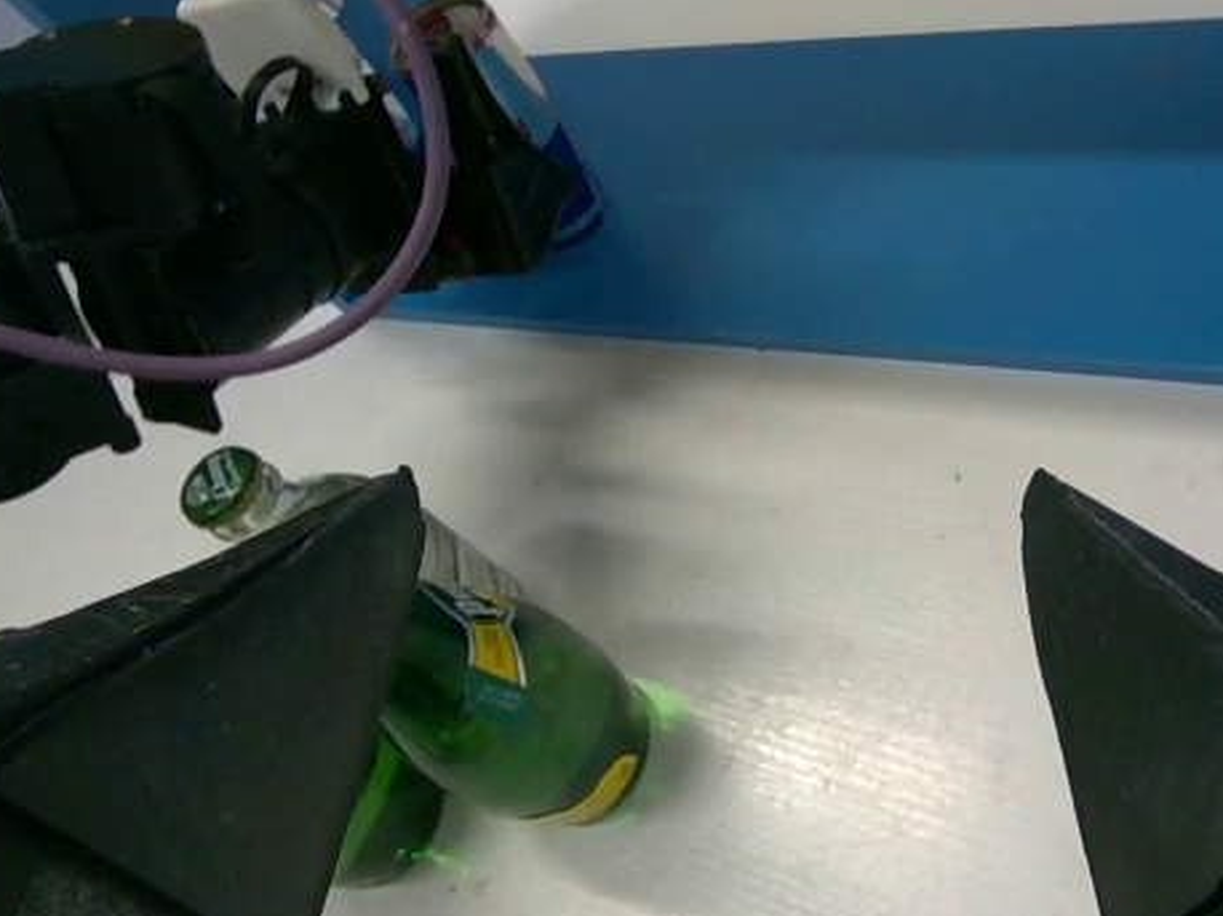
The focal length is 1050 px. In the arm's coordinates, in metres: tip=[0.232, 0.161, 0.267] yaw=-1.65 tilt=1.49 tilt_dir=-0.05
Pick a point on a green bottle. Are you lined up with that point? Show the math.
Green bottle: at (508, 711)
Where the gripper would land, going straight down: (1011, 846)
Error right in the picture ≈ -0.137 m
Error up in the picture ≈ 0.029 m
Picture right, in the arm's axes = (cos(yaw), sin(yaw)) = (cos(-1.65), sin(-1.65)) = (-0.079, -0.997)
Picture up, in the arm's axes = (-sin(yaw), cos(yaw)) = (0.997, -0.079)
Move = error right * picture right + error up * picture up = -0.137 * (-0.079, -0.997) + 0.029 * (0.997, -0.079) = (0.040, 0.134) m
Goal = tip + move = (0.232, 0.161) + (0.040, 0.134) = (0.272, 0.295) m
Distance to move = sqrt(0.040^2 + 0.134^2) = 0.140 m
Lined up (within 0.02 m)? 0.140 >= 0.02, so no
